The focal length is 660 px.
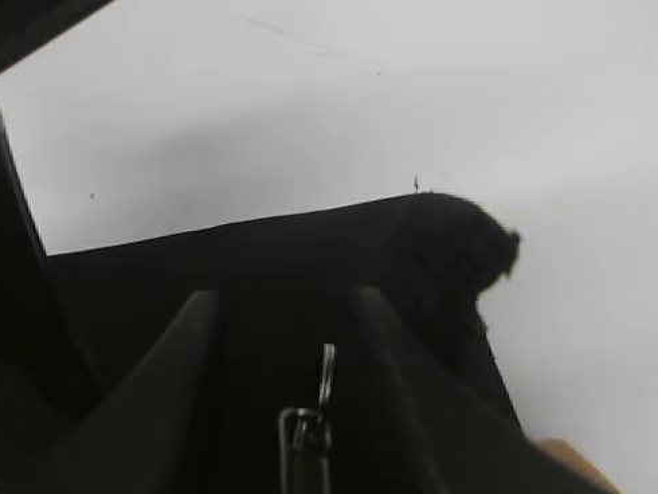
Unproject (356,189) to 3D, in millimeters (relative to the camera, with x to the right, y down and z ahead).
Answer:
(12, -26, 294)

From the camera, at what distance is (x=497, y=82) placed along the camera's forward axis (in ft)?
1.022

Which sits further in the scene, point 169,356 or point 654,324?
point 654,324

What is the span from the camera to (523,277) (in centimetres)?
29.9

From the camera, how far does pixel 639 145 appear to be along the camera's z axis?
317 mm

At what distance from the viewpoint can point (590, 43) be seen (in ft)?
1.052

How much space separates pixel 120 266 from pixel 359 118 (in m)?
0.124

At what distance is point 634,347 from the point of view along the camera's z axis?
30.3cm

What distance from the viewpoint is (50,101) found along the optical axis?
281 mm

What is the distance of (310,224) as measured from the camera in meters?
0.286

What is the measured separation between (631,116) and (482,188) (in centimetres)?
8.3

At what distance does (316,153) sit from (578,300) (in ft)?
0.438

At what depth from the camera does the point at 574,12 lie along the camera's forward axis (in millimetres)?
322

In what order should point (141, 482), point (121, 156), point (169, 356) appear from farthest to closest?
point (121, 156) → point (169, 356) → point (141, 482)

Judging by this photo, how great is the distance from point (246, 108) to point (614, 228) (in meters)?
0.176

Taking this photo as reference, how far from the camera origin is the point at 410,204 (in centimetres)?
29.4

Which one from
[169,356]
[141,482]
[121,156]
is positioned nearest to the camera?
[141,482]

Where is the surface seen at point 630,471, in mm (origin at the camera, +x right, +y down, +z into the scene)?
(128, 95, 295)

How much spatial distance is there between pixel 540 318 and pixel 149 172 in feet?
0.600

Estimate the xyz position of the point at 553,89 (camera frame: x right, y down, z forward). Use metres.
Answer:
(0.106, -0.075, 0.315)
